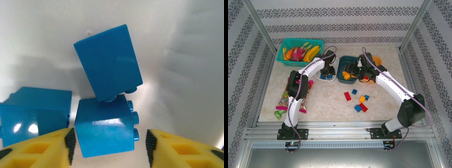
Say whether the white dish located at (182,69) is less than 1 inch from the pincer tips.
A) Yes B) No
B) No
